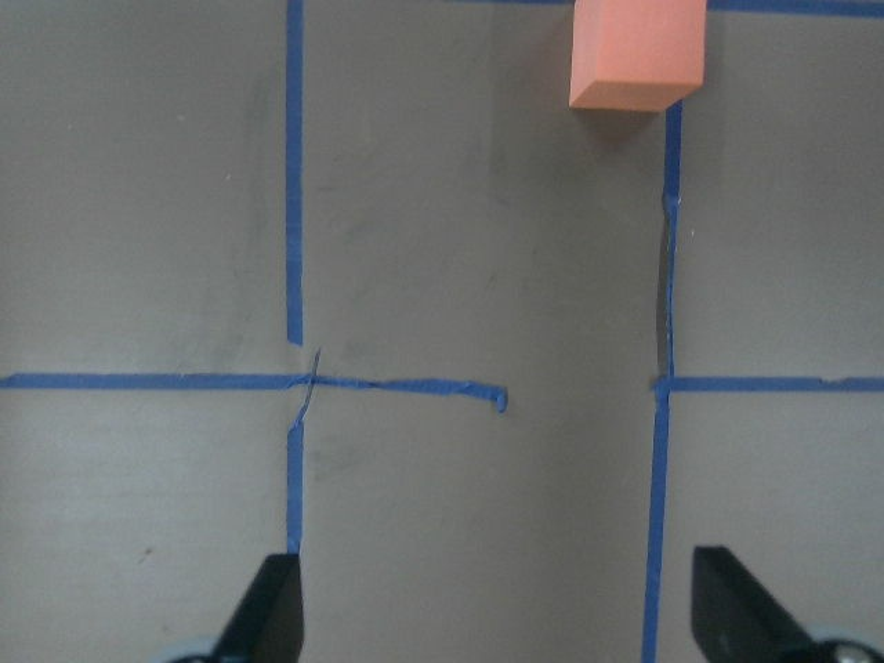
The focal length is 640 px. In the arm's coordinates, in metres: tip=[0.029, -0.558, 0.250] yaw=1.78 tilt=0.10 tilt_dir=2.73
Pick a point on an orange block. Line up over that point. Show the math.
Orange block: at (637, 61)
Where the gripper would land: (444, 415)
Gap right in the image: about 0.104 m
Gap up in the image: about 0.197 m
Image right, in the arm's axes = (cos(yaw), sin(yaw)) = (cos(1.78), sin(1.78)) = (-0.208, 0.978)
Image up, in the arm's axes = (-sin(yaw), cos(yaw)) = (-0.978, -0.208)
Move = gap right * image right + gap up * image up = 0.104 * (-0.208, 0.978) + 0.197 * (-0.978, -0.208) = (-0.214, 0.061) m
New position = tip + move = (0.029, -0.558) + (-0.214, 0.061) = (-0.185, -0.497) m
Length of the move = sqrt((-0.214)^2 + 0.061^2) = 0.223 m
Lined up before moving (within 0.02 m)? 0.223 >= 0.02, so no
